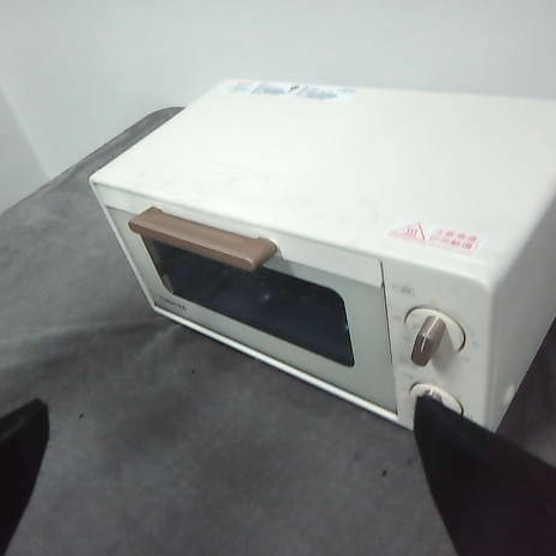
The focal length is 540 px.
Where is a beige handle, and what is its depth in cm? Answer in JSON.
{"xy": [240, 251], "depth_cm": 37.8}
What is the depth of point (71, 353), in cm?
62.2
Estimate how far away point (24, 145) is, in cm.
149.7
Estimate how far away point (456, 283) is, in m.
0.298
